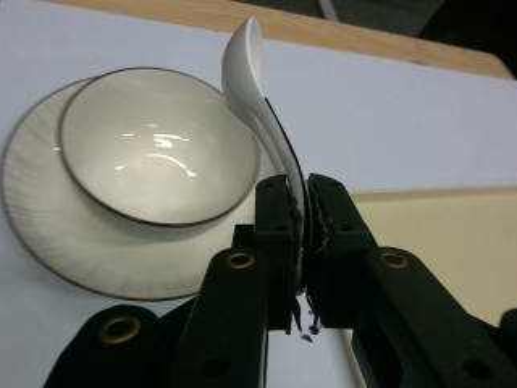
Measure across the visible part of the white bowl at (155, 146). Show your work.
True size ≈ 11.4 cm
Opposite edges: (61, 124), (257, 168)
Size in pixels = √((257 − 61)² + (168 − 124)²) = 201 px
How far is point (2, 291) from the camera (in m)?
0.20
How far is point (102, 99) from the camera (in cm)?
21.6
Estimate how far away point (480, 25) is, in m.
1.23
